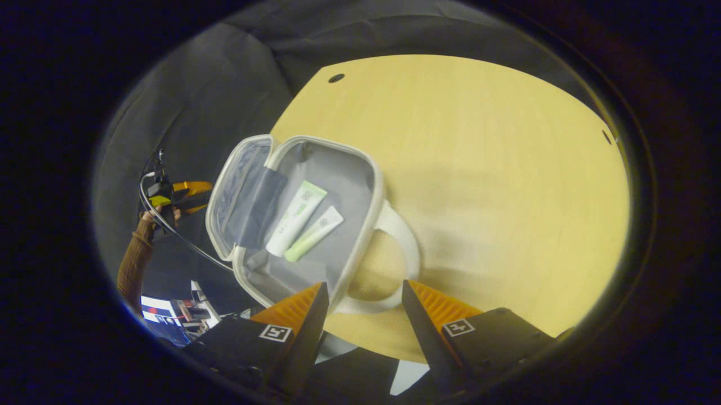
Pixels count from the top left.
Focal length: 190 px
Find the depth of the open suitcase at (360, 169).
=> 0.263 m
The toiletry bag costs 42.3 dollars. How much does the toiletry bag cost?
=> 42.3 dollars
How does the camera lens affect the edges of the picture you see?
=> Dark, rounded fisheye edges
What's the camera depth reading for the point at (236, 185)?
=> 0.350 m
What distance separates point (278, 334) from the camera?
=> 0.062 m
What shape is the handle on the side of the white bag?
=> The handle is a curved loop.
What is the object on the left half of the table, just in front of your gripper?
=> It is an open, light-coloured case or bag with a grey lining.
